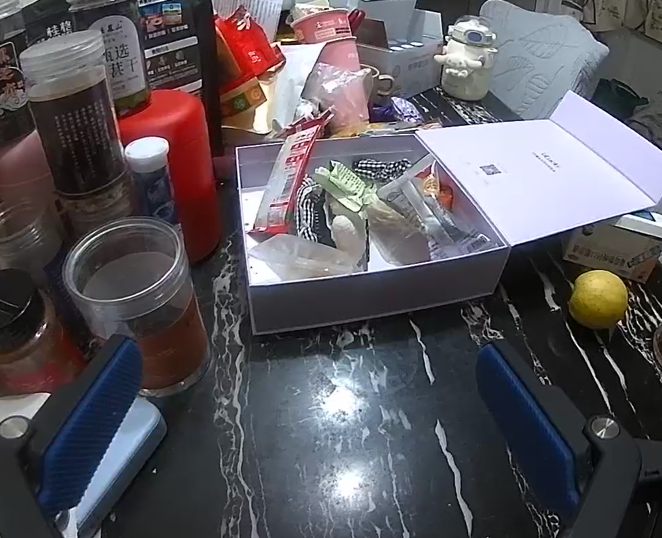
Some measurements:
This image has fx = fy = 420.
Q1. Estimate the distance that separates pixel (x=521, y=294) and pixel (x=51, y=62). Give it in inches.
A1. roughly 16.9 inches

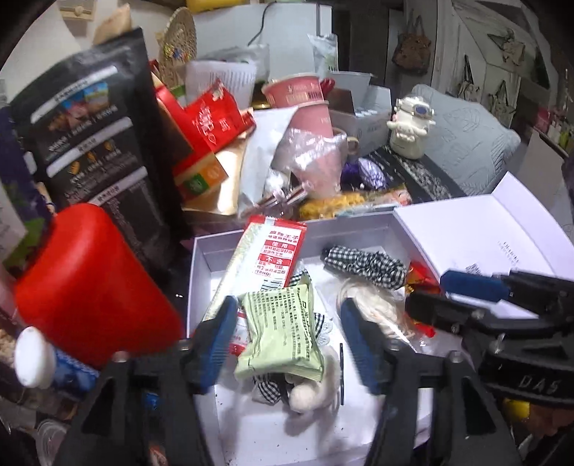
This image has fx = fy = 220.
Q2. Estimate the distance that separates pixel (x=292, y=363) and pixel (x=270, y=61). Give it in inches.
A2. roughly 17.7 inches

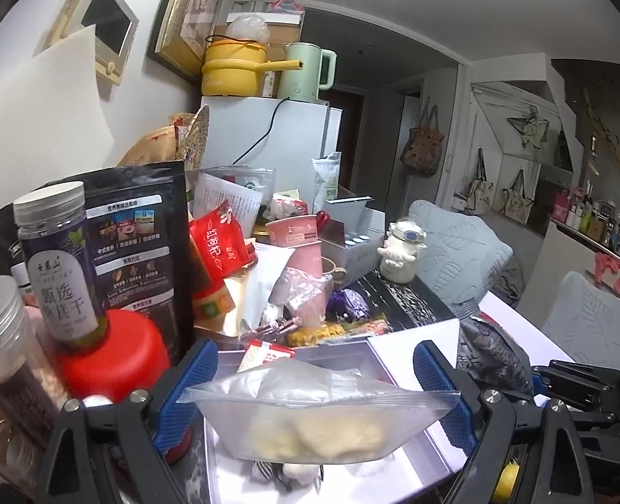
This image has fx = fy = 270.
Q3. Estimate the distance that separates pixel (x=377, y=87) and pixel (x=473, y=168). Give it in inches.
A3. roughly 85.7 inches

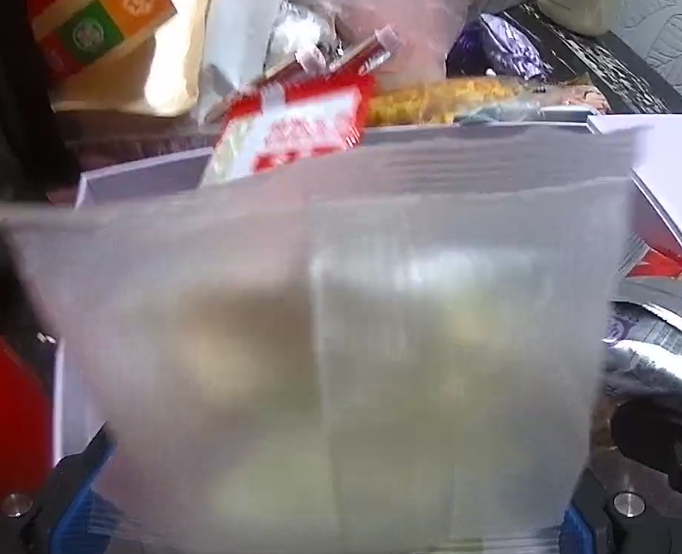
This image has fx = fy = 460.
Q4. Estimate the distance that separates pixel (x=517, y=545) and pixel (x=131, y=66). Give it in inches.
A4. roughly 7.7 inches

